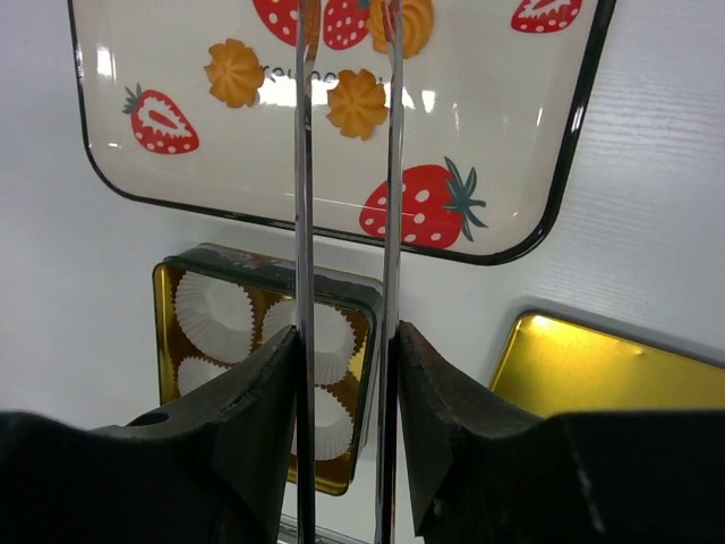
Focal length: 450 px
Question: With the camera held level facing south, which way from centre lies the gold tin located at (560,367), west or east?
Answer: west

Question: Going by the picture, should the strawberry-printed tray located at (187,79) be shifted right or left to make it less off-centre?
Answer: right

